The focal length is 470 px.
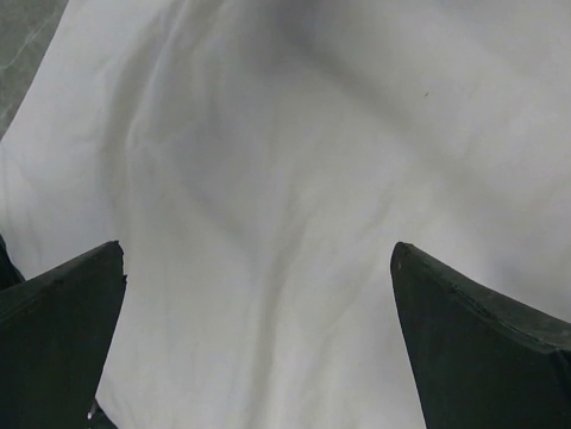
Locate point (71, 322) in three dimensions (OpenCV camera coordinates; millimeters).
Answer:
(-51, 26, 111)

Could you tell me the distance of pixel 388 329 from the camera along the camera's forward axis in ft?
0.849

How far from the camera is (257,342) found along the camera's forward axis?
0.998 feet

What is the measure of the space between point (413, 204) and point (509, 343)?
17.4 cm

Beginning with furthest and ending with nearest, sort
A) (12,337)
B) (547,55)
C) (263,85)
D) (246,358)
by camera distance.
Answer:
1. (246,358)
2. (263,85)
3. (547,55)
4. (12,337)

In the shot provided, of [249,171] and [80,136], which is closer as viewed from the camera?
[249,171]

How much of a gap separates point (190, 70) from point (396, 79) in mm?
148

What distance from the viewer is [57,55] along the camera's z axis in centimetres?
40.4

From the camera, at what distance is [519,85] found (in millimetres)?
215

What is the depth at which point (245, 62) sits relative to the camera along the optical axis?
0.969 feet

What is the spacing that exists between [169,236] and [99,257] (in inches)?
8.51

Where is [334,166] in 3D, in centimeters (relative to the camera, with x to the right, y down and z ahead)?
(2.8, -2.8, 26.8)

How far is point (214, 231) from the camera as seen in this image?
318mm

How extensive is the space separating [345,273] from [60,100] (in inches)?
11.89

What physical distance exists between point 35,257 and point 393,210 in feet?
1.176

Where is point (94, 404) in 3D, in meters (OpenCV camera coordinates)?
(-0.172, 0.170, 0.420)

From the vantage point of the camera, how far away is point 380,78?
250mm

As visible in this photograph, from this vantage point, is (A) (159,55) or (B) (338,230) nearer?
(B) (338,230)

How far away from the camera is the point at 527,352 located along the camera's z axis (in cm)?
7.1

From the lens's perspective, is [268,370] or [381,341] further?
[268,370]

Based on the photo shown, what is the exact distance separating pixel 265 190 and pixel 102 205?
0.164m

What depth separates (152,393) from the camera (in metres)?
0.361

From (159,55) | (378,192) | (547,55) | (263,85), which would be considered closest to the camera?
(547,55)
